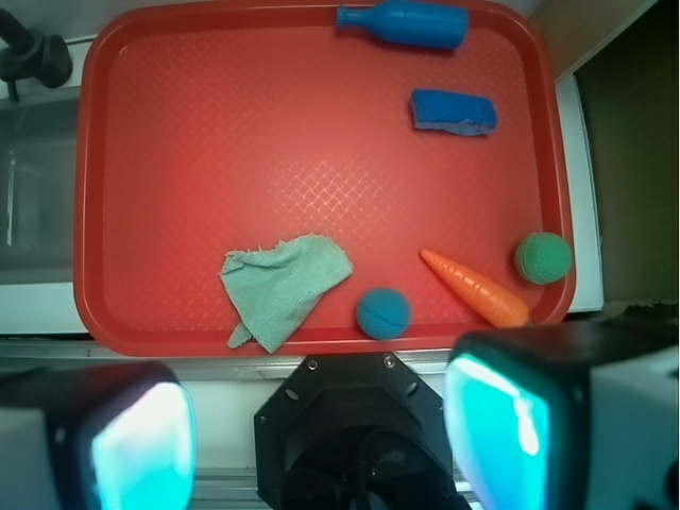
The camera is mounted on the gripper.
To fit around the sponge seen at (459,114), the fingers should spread 3.4 centimetres.
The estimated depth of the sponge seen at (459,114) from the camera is 28.8 centimetres.
